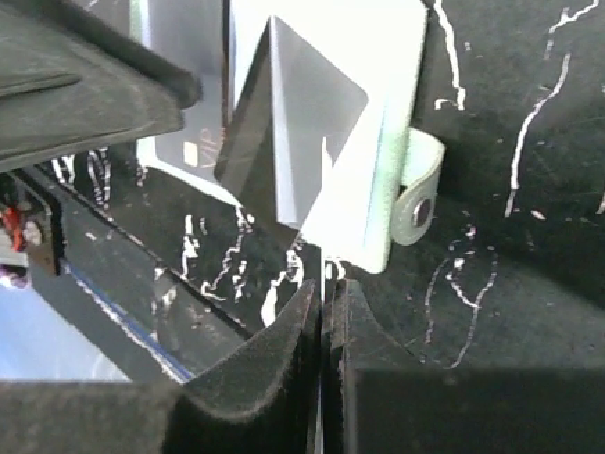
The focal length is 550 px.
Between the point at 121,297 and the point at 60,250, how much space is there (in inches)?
3.05

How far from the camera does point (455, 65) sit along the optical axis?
174 millimetres

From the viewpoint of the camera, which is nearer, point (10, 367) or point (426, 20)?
point (426, 20)

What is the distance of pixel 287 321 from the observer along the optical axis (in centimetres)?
11.2

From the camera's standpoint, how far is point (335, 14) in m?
0.190

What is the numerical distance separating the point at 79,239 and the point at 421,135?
0.304 meters

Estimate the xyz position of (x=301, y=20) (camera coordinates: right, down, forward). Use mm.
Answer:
(0, -75, 199)

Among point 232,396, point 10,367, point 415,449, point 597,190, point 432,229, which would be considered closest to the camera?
point 415,449

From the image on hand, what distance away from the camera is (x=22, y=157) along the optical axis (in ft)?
0.620

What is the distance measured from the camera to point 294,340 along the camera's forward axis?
9.9 centimetres

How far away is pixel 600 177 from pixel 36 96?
0.181 metres

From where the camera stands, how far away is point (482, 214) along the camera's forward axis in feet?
0.601

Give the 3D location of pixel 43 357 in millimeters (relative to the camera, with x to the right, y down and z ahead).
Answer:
(-245, 124, 541)

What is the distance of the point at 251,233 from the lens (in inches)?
10.64

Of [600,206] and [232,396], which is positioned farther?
[600,206]

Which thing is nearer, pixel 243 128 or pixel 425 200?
pixel 425 200

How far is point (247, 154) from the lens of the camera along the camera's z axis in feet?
0.786

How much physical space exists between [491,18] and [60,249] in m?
0.370

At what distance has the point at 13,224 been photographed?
0.456 meters

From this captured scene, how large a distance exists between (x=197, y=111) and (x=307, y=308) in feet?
0.522

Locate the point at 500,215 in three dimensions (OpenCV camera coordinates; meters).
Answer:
(0.067, -0.004, 0.179)

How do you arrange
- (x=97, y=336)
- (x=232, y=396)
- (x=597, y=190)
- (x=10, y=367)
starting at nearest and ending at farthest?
(x=232, y=396) → (x=597, y=190) → (x=97, y=336) → (x=10, y=367)

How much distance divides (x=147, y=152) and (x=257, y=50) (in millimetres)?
101
